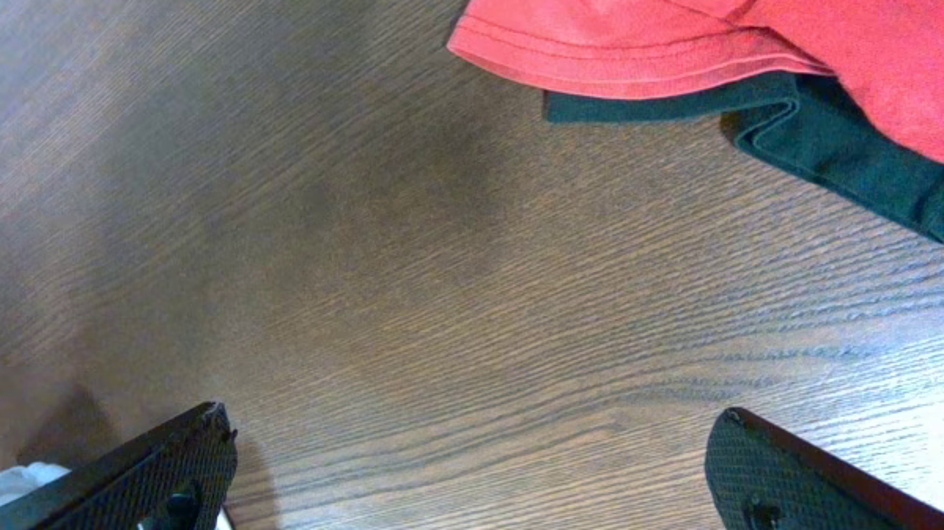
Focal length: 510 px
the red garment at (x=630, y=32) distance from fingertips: 17.5 cm
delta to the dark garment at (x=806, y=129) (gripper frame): right: 12.1 cm, up: 3.3 cm, forward: 11.4 cm
